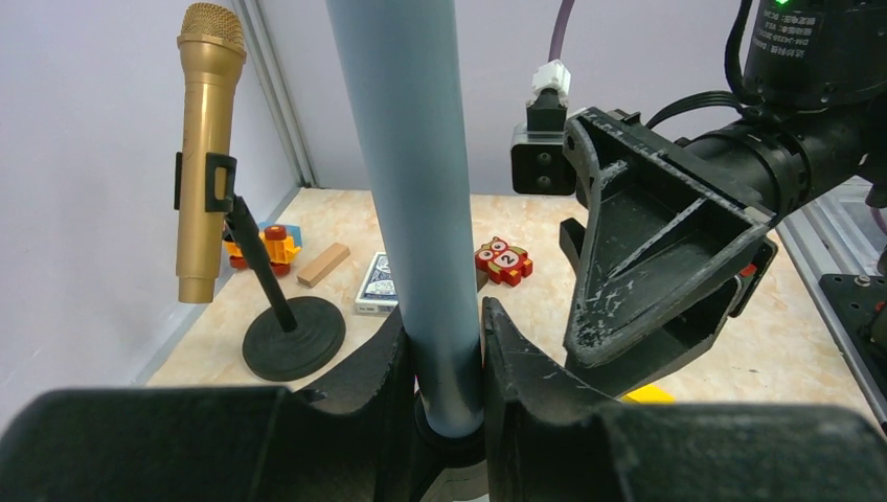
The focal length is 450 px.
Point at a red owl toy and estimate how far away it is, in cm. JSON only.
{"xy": [502, 259], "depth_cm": 55.8}
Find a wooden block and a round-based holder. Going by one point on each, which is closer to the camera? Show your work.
Wooden block: at (321, 265), depth ~ 59.4 cm
Round-based holder: at (293, 340), depth ~ 48.8 cm
Compare the depths: 48.8 < 59.4
Answer: round-based holder
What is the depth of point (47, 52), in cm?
40.7
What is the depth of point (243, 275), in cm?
60.7
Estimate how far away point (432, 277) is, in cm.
9.3
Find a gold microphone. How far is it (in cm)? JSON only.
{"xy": [204, 146], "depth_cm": 34.3}
